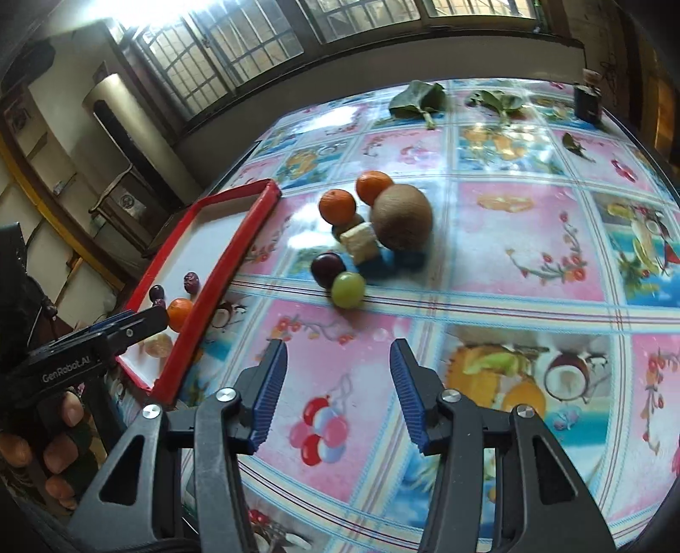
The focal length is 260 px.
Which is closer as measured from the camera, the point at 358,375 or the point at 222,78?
the point at 358,375

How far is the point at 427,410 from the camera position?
6.9 centimetres

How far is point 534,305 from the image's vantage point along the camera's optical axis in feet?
0.439

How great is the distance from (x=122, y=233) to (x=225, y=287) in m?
1.545

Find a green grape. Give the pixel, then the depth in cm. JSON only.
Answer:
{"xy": [347, 289], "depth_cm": 17.9}

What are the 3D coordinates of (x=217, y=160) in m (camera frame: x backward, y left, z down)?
(-1.655, 0.888, -0.892)

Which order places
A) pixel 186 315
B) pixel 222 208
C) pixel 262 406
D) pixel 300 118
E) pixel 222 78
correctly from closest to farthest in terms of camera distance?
pixel 262 406 → pixel 186 315 → pixel 222 208 → pixel 300 118 → pixel 222 78

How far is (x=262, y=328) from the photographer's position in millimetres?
212

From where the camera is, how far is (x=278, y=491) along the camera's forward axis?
123 millimetres

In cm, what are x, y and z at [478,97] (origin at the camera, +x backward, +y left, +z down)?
(-31.2, -23.9, -30.9)

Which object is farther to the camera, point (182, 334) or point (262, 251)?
point (262, 251)

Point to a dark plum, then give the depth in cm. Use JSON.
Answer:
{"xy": [327, 269], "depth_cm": 19.4}

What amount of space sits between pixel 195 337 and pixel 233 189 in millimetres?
237

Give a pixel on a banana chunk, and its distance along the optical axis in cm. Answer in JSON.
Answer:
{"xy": [361, 241], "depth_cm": 19.6}

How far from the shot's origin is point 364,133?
0.369 m

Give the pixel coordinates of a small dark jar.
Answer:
(587,104)

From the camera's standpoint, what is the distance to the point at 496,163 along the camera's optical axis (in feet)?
0.723

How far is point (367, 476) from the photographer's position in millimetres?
116

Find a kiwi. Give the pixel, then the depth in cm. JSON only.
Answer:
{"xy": [403, 221], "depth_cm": 17.7}

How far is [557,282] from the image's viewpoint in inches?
5.22

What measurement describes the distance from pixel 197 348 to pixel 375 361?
18.0cm

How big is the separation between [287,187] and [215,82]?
5.980 feet
